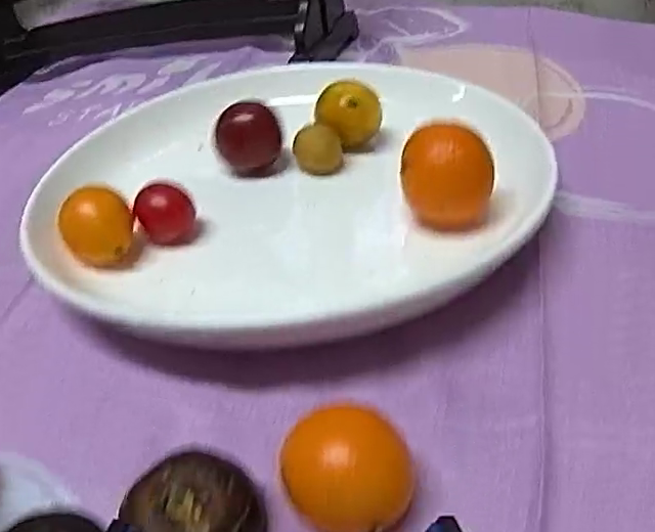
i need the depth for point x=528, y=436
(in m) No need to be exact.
It's 0.19 metres away.
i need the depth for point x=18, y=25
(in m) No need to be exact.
It's 0.59 metres away.
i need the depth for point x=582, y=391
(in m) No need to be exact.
It's 0.20 metres away.
